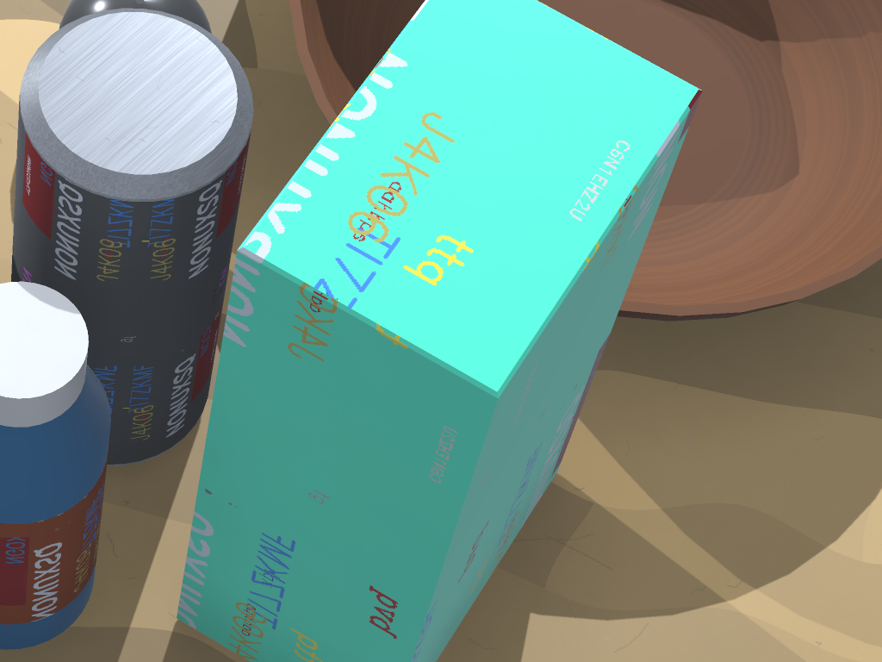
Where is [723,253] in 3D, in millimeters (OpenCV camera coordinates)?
(79, -21, 826)

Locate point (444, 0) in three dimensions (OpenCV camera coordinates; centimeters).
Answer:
(0.1, -7.2, 64.5)

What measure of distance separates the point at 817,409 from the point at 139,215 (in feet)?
0.756

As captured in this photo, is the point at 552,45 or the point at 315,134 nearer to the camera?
the point at 552,45

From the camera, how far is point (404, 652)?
0.702 metres

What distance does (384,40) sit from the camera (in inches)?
33.07

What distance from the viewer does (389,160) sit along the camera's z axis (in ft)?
2.038

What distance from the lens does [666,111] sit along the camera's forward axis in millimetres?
638

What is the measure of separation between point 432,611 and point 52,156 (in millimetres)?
137

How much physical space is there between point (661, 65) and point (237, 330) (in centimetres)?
26.7

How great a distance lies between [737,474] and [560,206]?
198mm

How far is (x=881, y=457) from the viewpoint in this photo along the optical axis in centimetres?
81.0

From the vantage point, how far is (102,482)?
702 mm

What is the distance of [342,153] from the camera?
0.620m

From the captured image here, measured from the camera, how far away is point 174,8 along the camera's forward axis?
0.802 meters

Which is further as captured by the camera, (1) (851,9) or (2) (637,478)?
(1) (851,9)

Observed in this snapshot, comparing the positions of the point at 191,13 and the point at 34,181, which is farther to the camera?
the point at 191,13
